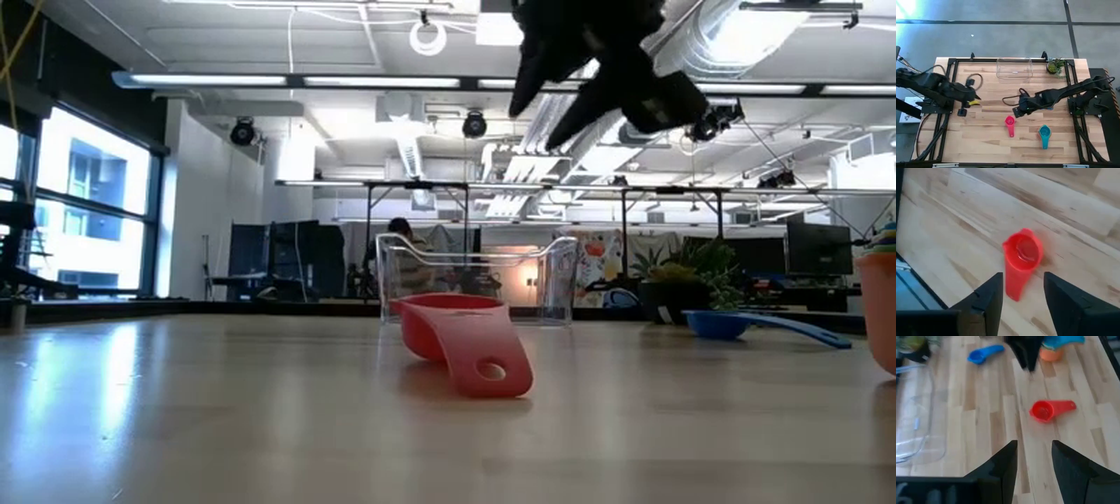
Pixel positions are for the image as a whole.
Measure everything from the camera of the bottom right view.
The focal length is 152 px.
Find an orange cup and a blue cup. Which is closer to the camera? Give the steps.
Orange cup: pixel (1050, 353), depth ~ 47.0 cm
Blue cup: pixel (985, 353), depth ~ 52.3 cm
Comparison: 47.0 < 52.3
Closer: orange cup
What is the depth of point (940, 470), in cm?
40.0
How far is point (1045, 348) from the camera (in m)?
0.46
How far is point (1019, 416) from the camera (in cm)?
44.0
